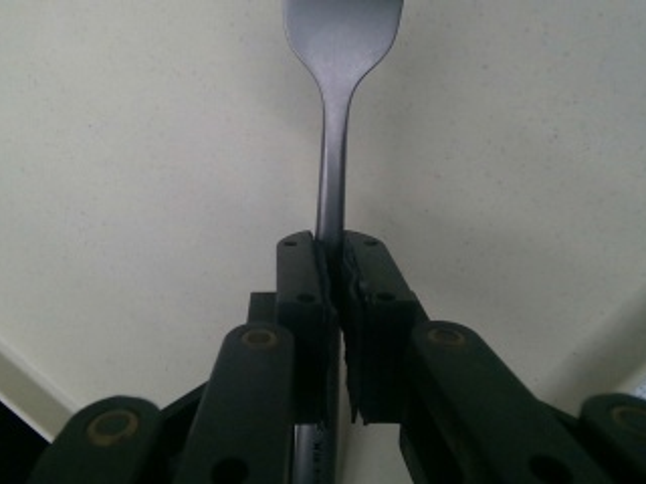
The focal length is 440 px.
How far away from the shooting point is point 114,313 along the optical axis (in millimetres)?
154

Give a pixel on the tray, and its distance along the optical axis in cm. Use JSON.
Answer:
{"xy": [65, 152], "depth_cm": 14.5}

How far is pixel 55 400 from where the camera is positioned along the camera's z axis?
0.165 meters

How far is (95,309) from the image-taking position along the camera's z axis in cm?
15.5

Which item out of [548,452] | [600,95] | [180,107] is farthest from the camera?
[180,107]

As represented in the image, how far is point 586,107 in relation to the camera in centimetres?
11.3

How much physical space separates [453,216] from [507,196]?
15mm

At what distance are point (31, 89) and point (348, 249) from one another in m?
0.128

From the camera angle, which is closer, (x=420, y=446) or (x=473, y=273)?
(x=420, y=446)

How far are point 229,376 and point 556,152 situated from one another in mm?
101

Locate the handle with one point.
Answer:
[332,216]

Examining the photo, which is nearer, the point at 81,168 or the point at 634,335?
the point at 634,335

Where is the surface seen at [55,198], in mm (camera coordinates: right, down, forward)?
(-96, -15, 149)

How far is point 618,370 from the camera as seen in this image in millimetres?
125

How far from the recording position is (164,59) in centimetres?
13.2

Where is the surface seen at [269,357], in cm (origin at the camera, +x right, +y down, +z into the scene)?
(-0.8, 1.8, 6.6)

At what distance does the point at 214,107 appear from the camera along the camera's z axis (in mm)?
132

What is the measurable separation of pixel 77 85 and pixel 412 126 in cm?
10.9

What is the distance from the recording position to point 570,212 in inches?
4.69
